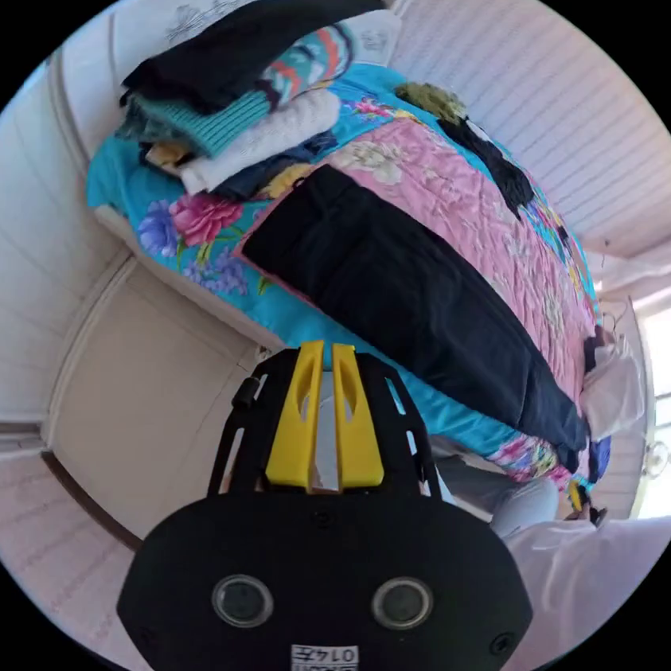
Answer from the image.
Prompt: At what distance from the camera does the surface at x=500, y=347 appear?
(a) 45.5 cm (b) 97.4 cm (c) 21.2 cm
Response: a

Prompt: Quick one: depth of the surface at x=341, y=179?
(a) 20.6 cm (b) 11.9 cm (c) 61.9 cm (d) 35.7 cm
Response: d

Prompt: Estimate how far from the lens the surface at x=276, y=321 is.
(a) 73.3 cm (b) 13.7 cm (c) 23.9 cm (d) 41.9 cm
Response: d

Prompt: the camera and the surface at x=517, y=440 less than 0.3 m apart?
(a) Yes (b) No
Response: b

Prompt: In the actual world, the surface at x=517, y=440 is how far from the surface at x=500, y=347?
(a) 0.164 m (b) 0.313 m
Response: b

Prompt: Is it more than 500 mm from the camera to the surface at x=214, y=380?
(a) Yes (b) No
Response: a

